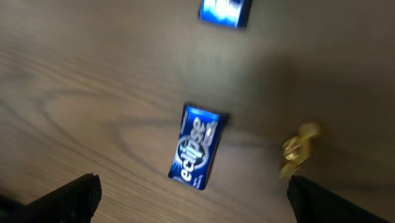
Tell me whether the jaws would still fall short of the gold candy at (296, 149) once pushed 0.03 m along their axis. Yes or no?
yes

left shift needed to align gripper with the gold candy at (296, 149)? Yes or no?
no

